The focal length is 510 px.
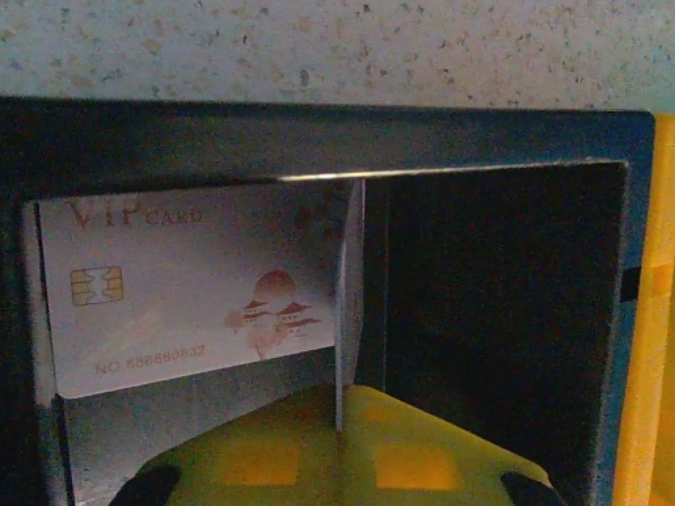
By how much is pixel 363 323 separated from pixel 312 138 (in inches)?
4.18

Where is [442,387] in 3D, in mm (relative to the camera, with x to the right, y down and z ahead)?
(30, 39, 151)

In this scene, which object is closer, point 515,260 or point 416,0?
point 515,260

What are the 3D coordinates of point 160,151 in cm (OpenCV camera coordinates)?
(-2.0, -1.1, 5.6)

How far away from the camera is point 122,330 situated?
0.366ft

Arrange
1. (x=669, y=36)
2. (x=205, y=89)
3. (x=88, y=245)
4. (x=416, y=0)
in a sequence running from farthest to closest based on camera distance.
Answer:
(x=669, y=36) → (x=416, y=0) → (x=205, y=89) → (x=88, y=245)

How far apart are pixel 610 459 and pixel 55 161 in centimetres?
12.2

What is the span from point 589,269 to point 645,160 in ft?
0.079

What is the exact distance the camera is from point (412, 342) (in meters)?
0.159

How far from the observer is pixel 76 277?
104 mm

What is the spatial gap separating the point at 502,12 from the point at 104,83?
13.4cm

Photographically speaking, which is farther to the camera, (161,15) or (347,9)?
(347,9)

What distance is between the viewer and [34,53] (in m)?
0.111

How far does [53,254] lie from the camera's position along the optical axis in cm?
10.0

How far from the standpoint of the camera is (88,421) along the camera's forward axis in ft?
0.384

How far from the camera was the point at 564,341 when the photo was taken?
0.114 metres

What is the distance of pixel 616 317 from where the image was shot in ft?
0.345

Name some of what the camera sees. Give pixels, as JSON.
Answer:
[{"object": "white card", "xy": [186, 290]}]
